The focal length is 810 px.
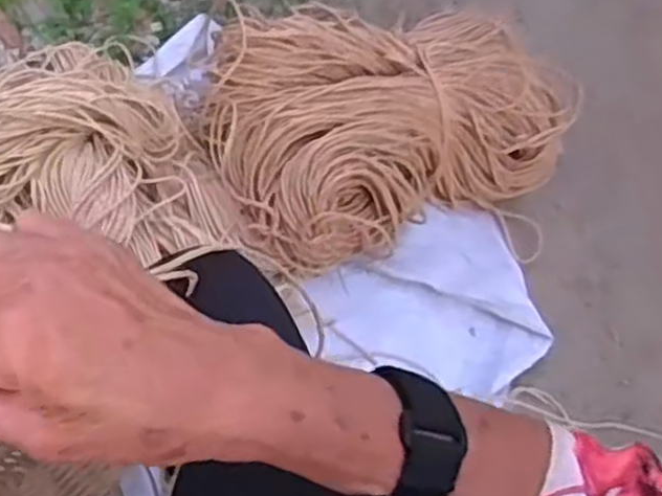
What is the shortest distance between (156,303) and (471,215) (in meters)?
1.090

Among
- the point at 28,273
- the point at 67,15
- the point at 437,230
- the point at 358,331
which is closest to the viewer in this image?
the point at 28,273

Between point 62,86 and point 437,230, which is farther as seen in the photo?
point 437,230

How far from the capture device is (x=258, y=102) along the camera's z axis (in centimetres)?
117.6

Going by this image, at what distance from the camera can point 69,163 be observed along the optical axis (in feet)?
3.319

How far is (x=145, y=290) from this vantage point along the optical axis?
0.294 metres

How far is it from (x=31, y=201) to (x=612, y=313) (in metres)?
0.890

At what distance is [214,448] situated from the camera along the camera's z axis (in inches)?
11.11

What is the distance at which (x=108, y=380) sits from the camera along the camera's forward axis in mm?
264

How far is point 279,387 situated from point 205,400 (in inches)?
1.10

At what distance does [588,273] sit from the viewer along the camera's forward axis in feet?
4.546

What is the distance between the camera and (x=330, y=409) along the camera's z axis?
29.5 centimetres

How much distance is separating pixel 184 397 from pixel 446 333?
941mm

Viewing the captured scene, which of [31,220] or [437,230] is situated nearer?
[31,220]

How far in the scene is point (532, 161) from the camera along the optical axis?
4.322 feet

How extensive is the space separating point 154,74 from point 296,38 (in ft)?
0.928

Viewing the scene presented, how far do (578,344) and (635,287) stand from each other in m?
0.188

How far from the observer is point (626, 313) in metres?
1.353

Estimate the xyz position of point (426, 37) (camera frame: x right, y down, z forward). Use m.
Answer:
(0.142, -0.328, 1.334)

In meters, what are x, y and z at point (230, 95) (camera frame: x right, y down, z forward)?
(-0.146, -0.218, 1.170)

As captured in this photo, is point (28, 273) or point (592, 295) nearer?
point (28, 273)

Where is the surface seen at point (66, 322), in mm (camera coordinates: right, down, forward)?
(-89, 25, 262)

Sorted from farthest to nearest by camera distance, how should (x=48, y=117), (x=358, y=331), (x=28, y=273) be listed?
(x=358, y=331) > (x=48, y=117) > (x=28, y=273)
